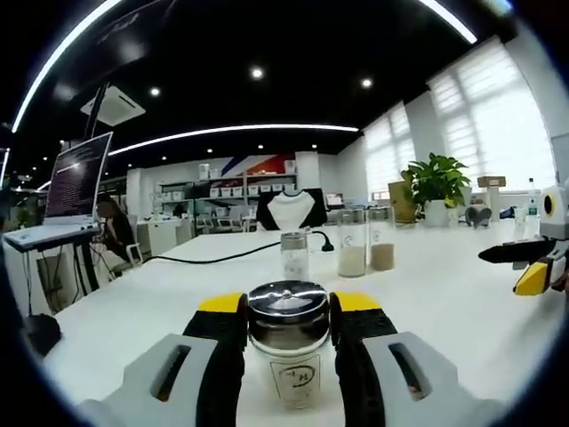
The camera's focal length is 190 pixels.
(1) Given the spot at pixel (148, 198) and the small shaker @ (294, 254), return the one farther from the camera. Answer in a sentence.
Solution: Of the spot at pixel (148, 198) and the small shaker @ (294, 254), the camera is farther from the spot at pixel (148, 198).
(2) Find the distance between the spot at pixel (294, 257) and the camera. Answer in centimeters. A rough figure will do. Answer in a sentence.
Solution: The camera is separated from the spot at pixel (294, 257) by 29 cm.
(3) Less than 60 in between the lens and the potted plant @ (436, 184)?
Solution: yes
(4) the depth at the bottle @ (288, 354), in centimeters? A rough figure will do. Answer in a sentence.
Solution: Relative to the camera, the bottle @ (288, 354) sits at a depth of 7 cm.
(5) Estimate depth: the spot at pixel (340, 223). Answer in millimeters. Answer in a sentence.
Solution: The z-distance from the camera to the spot at pixel (340, 223) is 325 mm.
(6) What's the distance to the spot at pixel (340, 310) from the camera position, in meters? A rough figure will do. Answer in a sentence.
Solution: Along the camera's viewing axis, the spot at pixel (340, 310) is 0.08 m out.
